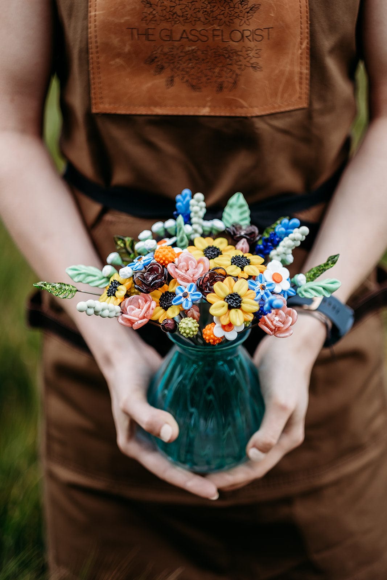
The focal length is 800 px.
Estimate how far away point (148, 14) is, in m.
0.589
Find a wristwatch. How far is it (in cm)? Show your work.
Location: (330, 312)
Endpoints: (296, 294), (350, 328)
Size in the image = √((350 - 296)² + (328 - 294)²) = 64 px
Physical size ≈ 5.0 cm
Distance from the camera = focal length · physical size / size in the image = 800 · 5.0 / 64 = 62.5 cm
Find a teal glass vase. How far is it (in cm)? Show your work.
Location: (208, 403)
Endpoints: (206, 345), (211, 471)
Size in the image = √((211 - 206)² + (471 - 345)²) = 126 px
Physical size ≈ 9.4 cm
Distance from the camera = focal length · physical size / size in the image = 800 · 9.4 / 126 = 59.7 cm
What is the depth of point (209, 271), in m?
0.498
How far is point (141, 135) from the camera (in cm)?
62.9
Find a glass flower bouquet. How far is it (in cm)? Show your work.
Location: (204, 317)
Endpoints: (199, 194), (210, 469)
Size in the image = √((210 - 199)² + (469 - 194)²) = 275 px
Physical size ≈ 18.4 cm
Distance from the camera = focal length · physical size / size in the image = 800 · 18.4 / 275 = 53.5 cm
